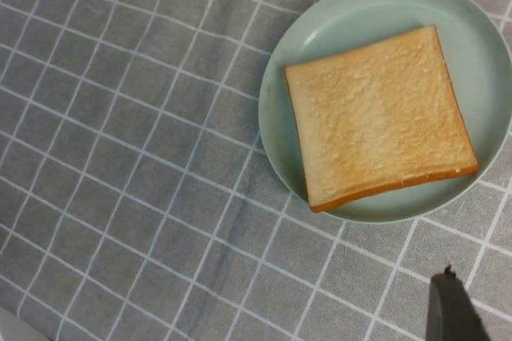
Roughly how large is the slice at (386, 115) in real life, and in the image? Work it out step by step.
Actual size ~ 10.8 cm
Endpoints: (298, 138), (455, 98)
Size in pixels = sqrt((455 - 298)**2 + (138 - 98)**2) = 162 px
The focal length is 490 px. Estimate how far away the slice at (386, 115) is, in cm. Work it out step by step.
Distance = focal length * actual size / size in pixels = 490 * 10.8 / 162 = 32.7 cm
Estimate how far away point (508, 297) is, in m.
0.329
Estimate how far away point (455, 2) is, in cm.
35.8
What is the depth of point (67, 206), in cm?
45.0
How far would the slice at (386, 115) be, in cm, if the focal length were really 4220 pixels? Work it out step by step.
Distance = focal length * actual size / size in pixels = 4220 * 10.8 / 162 = 281.3 cm
